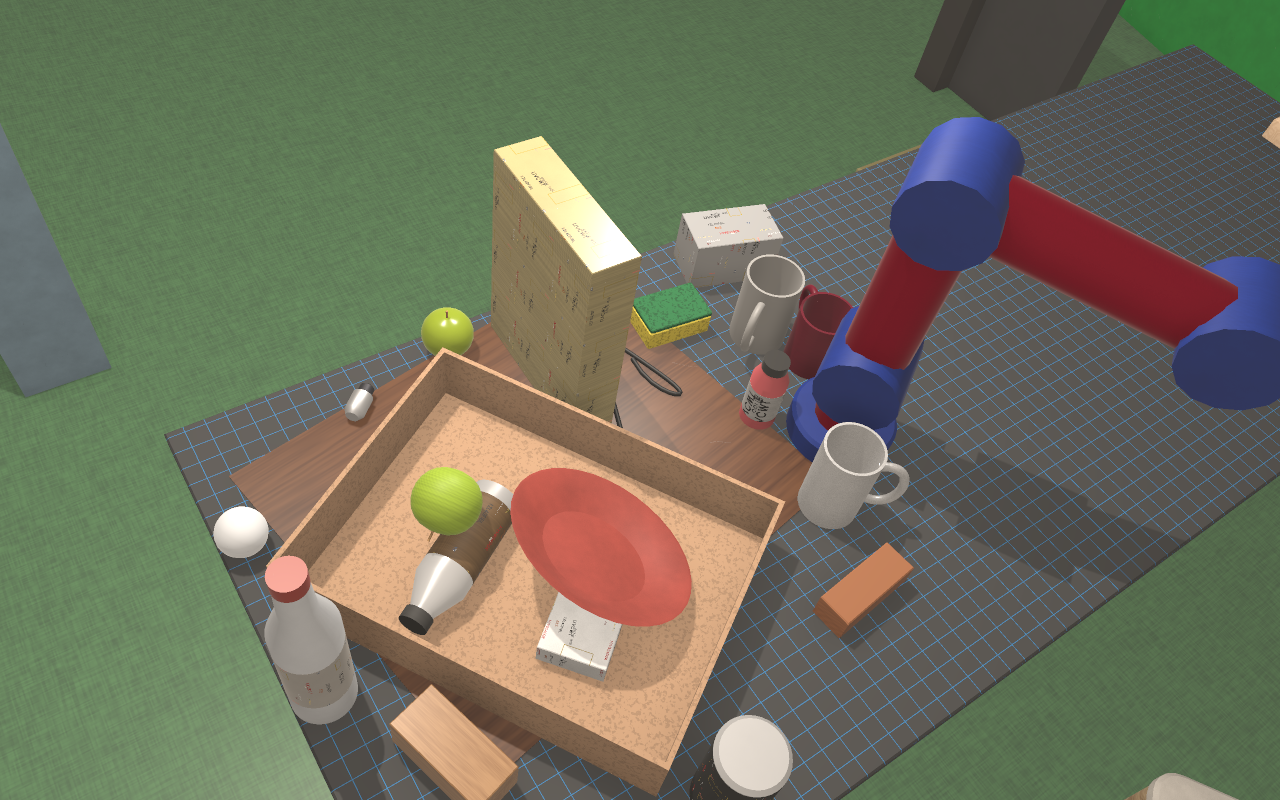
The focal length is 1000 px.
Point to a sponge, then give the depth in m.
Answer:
[670,315], 1.202 m

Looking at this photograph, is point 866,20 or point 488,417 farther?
point 866,20

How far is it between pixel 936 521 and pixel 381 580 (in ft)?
1.979

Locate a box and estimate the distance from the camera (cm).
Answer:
(578, 639), 93.9 cm

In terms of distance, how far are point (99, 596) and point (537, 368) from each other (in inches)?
49.36

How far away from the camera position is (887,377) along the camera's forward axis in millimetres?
1014

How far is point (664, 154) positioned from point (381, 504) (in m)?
2.069

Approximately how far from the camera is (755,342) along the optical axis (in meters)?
1.215

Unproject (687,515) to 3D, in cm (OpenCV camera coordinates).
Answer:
(5.1, 12.4, 107.1)

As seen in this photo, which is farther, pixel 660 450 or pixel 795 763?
pixel 660 450

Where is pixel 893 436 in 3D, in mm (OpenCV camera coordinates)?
(289, 42, 1135)

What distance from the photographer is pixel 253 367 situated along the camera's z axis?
2248mm

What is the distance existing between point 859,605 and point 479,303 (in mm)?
1642

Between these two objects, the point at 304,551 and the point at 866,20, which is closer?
the point at 304,551

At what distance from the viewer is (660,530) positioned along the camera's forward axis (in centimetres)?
104.7

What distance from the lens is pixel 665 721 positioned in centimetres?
93.0

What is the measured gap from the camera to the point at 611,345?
1013mm

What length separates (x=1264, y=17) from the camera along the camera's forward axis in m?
3.245

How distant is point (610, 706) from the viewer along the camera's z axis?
932 mm
